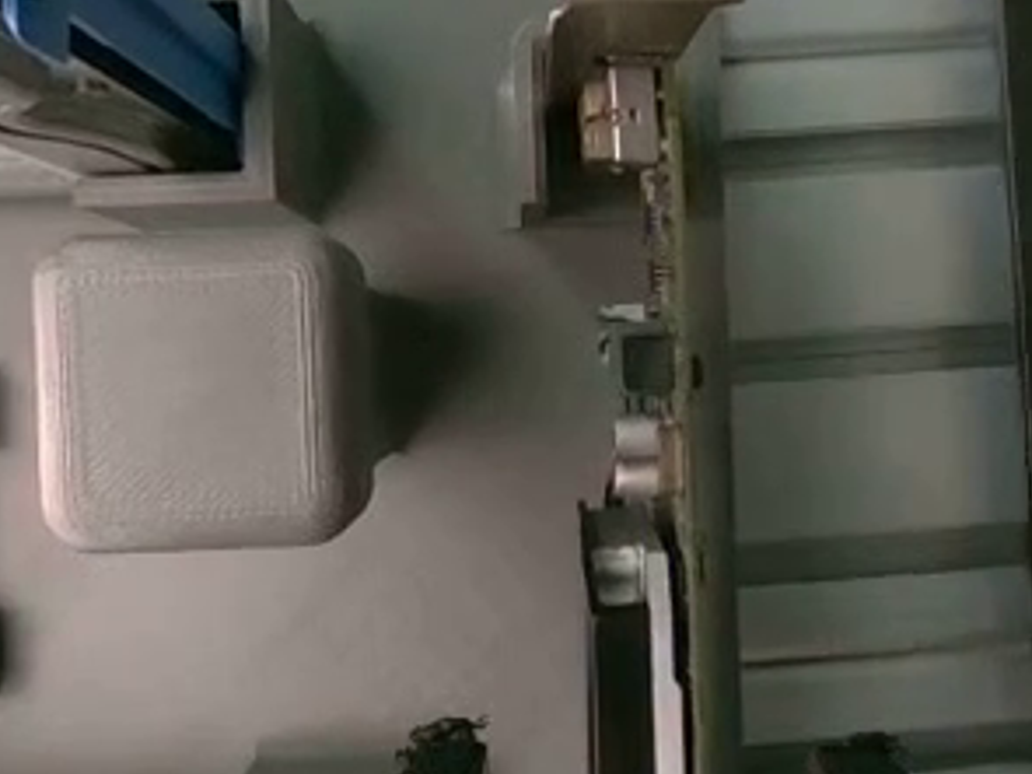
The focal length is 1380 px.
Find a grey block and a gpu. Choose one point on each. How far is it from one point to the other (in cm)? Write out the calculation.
Grey block: at (201, 394), depth ≈ 12.3 cm
Gpu: at (645, 709), depth ≈ 19.0 cm
Offset in the image plane ≈ 6.2 cm
Depth offset = 19.0 - 12.3 = 6.7 cm
Straight-line distance = sqrt(offset in the image plane^2 + depth offset^2) = sqrt(6.2^2 + 6.7^2) = 9.1 cm
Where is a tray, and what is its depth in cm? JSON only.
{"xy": [442, 215], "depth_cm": 26.5}
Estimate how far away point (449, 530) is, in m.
0.266
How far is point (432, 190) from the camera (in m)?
0.265
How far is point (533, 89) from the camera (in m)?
0.226
